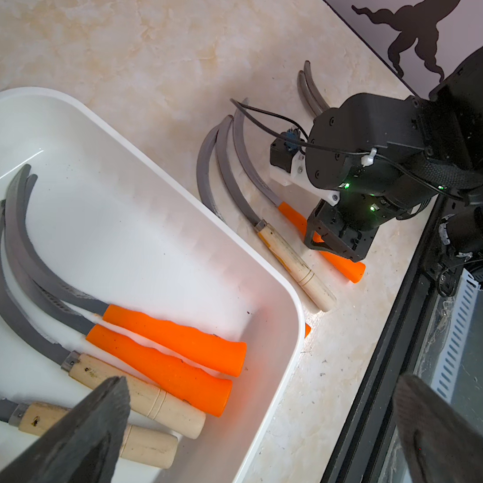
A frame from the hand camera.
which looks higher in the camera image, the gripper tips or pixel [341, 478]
The gripper tips are higher in the camera image.
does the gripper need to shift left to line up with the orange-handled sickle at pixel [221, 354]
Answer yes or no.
Yes.
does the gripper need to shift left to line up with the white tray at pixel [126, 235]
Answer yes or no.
Yes.
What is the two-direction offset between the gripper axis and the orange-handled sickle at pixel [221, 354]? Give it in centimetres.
The gripper should go 3.7 cm left and 15.6 cm down.
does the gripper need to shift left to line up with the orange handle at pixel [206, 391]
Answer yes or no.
Yes.
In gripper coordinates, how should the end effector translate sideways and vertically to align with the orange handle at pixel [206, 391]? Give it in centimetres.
The alignment correction needed for the orange handle at pixel [206, 391] in the gripper frame is 4.9 cm left and 17.1 cm down.
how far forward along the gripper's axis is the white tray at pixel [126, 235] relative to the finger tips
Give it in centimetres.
22.1 cm ahead.
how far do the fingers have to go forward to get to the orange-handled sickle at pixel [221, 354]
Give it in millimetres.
Around 150 mm to go.
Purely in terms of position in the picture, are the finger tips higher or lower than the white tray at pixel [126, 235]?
The finger tips are lower in the picture.
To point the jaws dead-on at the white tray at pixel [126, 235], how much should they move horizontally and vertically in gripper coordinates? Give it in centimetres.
To line the gripper up with the white tray at pixel [126, 235] in its own frame, it should move 14.2 cm left and 6.7 cm down.
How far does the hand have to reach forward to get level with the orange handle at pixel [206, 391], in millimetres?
I'd say 123 mm.
